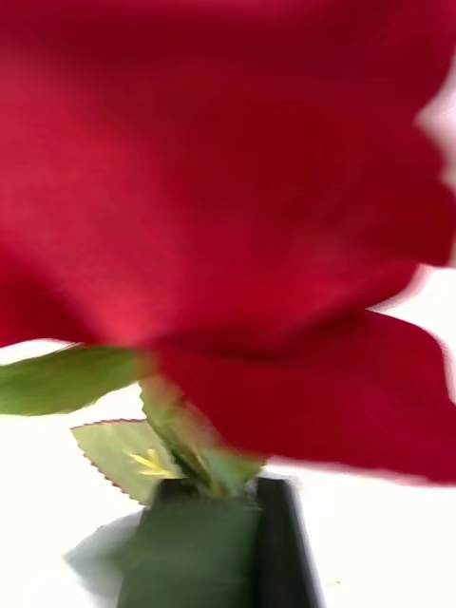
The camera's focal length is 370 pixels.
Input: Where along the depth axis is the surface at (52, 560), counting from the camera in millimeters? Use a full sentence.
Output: The distance between the lens and the surface at (52, 560) is 124 millimeters.
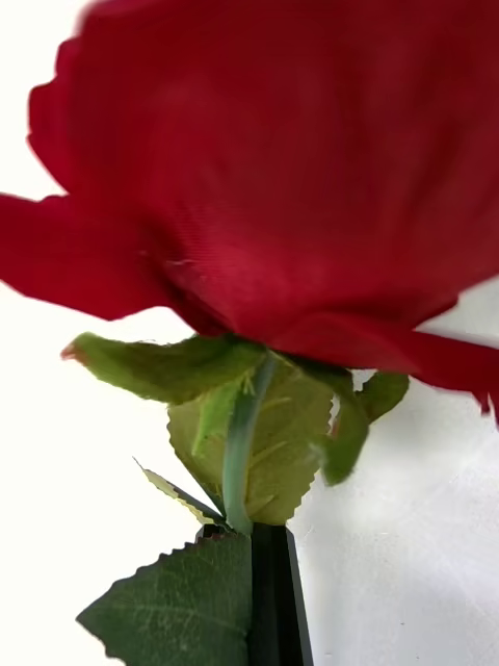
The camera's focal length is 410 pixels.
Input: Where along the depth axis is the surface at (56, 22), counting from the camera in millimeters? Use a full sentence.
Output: The distance between the lens and the surface at (56, 22) is 155 millimeters.
